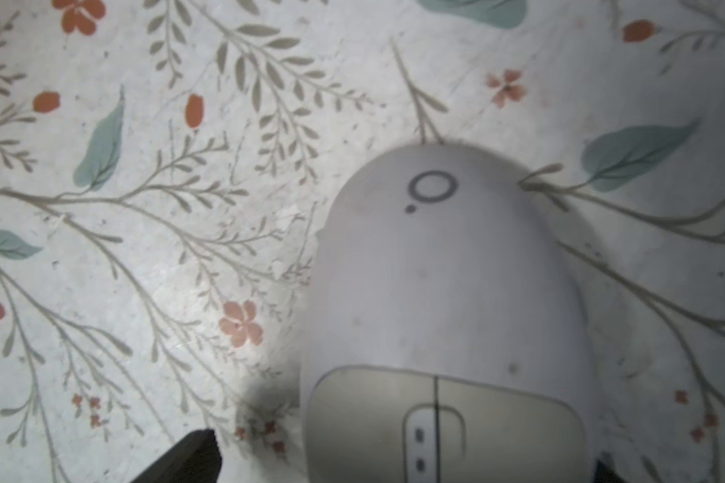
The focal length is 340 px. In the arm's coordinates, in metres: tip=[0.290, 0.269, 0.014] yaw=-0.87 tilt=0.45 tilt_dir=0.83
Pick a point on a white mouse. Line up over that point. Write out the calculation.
White mouse: at (449, 399)
Going straight down, the gripper lands at: (384, 450)
Gap right in the image ~ 0.014 m
Gap up in the image ~ 0.025 m
Image right, in the arm's axes = (cos(yaw), sin(yaw)) = (cos(-0.87), sin(-0.87)) = (0.645, -0.764)
Image up, in the arm's axes = (-sin(yaw), cos(yaw)) = (0.764, 0.645)
Move = gap right * image right + gap up * image up = 0.014 * (0.645, -0.764) + 0.025 * (0.764, 0.645) = (0.028, 0.005) m
Goal = tip + move = (0.290, 0.269) + (0.028, 0.005) = (0.318, 0.274) m
Distance to move = sqrt(0.028**2 + 0.005**2) = 0.028 m
Already lined up (within 0.02 m)? 0.028 >= 0.02, so no
